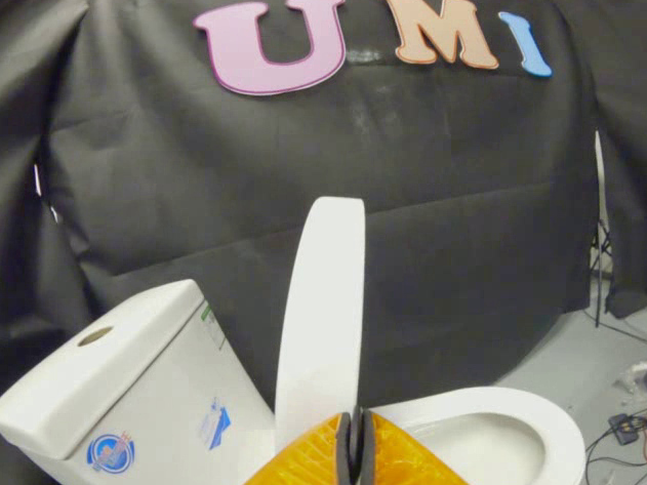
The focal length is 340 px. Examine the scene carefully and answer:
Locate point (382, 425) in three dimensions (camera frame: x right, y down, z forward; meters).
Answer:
(0.022, 0.081, 0.111)

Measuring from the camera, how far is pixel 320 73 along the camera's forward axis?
0.61 meters

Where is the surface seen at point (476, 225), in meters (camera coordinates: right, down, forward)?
(0.360, -0.056, 0.742)

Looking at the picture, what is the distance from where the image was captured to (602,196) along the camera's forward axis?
3.636ft

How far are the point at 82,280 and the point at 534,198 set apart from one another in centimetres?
106.1

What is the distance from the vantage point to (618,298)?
1.11 meters

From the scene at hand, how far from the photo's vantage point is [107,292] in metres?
0.52

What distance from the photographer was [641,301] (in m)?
1.04

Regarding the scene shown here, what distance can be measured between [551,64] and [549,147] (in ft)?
1.26

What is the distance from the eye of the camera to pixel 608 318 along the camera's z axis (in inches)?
42.17

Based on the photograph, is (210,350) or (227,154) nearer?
(210,350)

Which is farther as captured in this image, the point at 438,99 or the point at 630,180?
the point at 630,180

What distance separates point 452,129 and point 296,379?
0.74 m

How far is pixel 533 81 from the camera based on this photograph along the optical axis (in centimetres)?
74.4

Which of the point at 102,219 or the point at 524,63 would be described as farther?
the point at 524,63

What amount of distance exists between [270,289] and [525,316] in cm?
75.6

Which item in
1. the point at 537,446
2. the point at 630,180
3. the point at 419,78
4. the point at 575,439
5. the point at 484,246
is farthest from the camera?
the point at 630,180

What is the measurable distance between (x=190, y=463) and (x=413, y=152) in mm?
720

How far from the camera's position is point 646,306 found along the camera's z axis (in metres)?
1.02

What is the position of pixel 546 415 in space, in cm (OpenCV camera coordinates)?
(30.1, 26.3, 32.4)

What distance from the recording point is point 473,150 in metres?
0.72

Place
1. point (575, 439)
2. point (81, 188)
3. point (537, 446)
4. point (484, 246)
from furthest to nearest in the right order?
point (484, 246), point (81, 188), point (537, 446), point (575, 439)

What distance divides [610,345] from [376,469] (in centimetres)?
142.4
